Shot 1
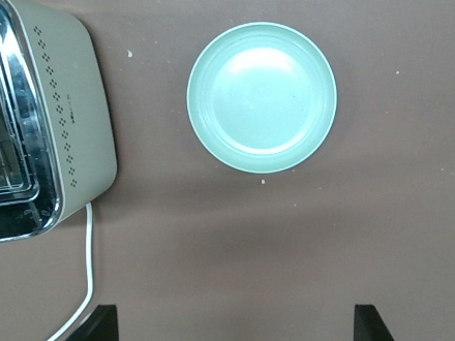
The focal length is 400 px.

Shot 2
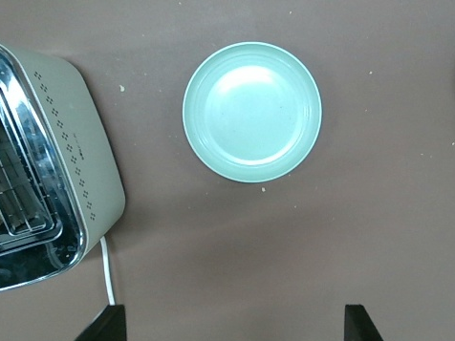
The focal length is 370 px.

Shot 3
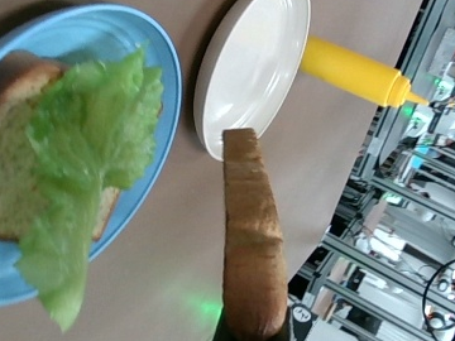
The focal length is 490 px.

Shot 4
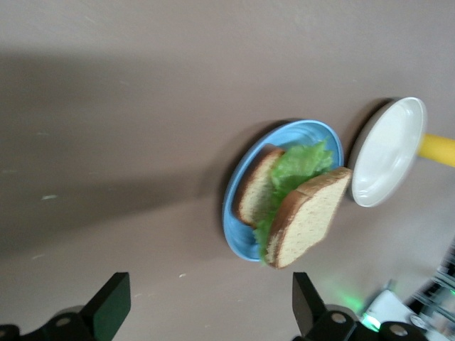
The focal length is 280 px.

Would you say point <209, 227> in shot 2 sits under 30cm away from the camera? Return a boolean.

false

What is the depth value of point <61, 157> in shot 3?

28.9cm

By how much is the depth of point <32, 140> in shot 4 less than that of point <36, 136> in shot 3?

8.2cm

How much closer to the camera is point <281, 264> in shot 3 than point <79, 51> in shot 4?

5.4cm

